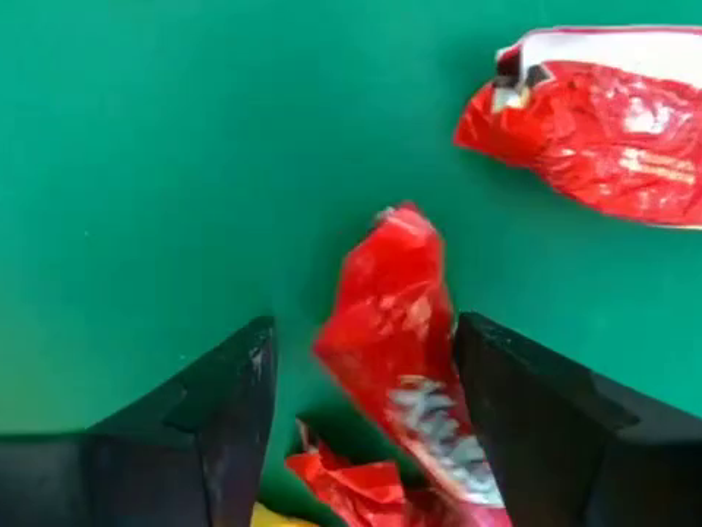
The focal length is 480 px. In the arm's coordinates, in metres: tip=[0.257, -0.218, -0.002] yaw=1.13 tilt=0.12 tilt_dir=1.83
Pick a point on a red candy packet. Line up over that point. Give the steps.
Red candy packet: at (404, 352)
Where the gripper would land: (363, 341)
Offset right in the picture ≈ 0.006 m
Offset up in the picture ≈ 0.004 m
Picture right, in the arm's axes = (cos(yaw), sin(yaw)) = (cos(1.13), sin(1.13)) = (0.427, 0.904)
Picture up, in the arm's axes = (-sin(yaw), cos(yaw)) = (-0.904, 0.427)
Move = offset right · picture right + offset up · picture up = 0.006 · (0.427, 0.904) + 0.004 · (-0.904, 0.427) = (-0.001, 0.007) m
New position = tip + move = (0.257, -0.218) + (-0.001, 0.007) = (0.256, -0.211) m
Distance to move = √((-0.001)² + 0.007²) = 0.007 m
Lined up before the move (within 0.02 m)? 0.007 < 0.02, so yes
